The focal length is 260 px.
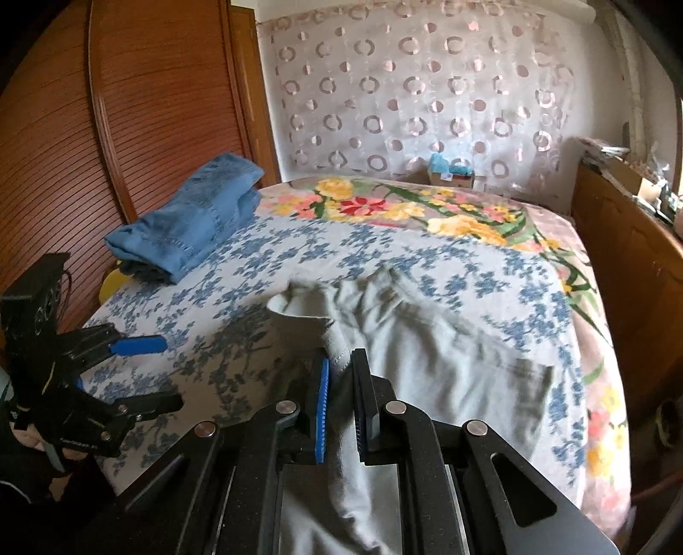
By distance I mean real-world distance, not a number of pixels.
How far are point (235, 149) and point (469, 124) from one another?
1482 mm

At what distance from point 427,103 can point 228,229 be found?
5.766 feet

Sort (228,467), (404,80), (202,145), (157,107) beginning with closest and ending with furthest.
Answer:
(228,467) → (157,107) → (202,145) → (404,80)

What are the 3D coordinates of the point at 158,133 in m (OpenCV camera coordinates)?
(-0.603, -0.571, 0.652)

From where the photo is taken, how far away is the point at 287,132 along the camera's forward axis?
6.236 feet

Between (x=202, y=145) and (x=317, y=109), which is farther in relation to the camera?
(x=317, y=109)

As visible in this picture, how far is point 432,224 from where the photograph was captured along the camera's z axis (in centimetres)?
89.6

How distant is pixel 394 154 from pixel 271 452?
6.739 ft

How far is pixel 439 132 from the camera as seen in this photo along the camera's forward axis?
1.509 m

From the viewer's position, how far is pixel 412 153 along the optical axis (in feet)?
5.540

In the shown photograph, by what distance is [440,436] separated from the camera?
0.068 meters

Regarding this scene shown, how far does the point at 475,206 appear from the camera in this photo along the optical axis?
102.2cm

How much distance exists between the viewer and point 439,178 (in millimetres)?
1547

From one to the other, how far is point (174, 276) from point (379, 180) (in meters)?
1.185

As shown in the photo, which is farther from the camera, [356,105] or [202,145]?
[356,105]

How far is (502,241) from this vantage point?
2.631ft

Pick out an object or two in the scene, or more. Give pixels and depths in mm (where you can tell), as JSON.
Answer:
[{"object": "small box", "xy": [453, 173], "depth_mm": 1526}, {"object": "wooden headboard panel", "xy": [128, 107]}]

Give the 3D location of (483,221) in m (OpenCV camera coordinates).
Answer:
(0.575, -0.311, 0.918)
